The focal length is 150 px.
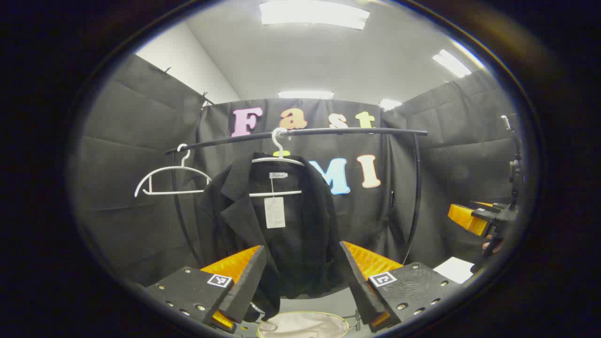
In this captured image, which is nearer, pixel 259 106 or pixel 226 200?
pixel 226 200

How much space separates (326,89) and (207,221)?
3045mm

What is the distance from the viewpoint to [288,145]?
1121 mm

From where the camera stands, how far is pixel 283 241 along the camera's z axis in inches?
14.51

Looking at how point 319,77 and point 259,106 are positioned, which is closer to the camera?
point 259,106

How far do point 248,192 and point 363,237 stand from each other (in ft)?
3.168

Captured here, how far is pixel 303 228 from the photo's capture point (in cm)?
40.2

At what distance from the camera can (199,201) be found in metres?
0.250

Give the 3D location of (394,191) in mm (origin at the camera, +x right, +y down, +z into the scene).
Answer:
(682, 170, 919)

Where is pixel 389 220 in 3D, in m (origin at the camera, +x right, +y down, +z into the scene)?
(0.667, 0.418, 0.906)

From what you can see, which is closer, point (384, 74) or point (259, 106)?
point (259, 106)

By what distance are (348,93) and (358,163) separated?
2.326 metres

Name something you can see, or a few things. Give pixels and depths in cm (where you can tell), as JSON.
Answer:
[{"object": "white hanger", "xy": [278, 159]}, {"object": "black jacket", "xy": [277, 225], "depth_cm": 37.1}]

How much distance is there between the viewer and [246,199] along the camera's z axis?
27.3 cm

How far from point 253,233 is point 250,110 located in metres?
1.277

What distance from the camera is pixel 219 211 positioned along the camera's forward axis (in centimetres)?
26.3

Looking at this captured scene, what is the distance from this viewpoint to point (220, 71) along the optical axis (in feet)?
5.911

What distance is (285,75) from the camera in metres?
2.174
